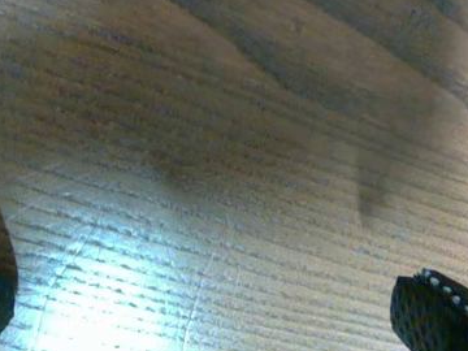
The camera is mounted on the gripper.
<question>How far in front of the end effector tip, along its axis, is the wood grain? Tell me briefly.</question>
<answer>Approximately 2.5 cm.</answer>
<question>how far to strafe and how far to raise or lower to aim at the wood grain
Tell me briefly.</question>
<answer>1.8 cm to the right and 3.6 cm up, roughly.</answer>
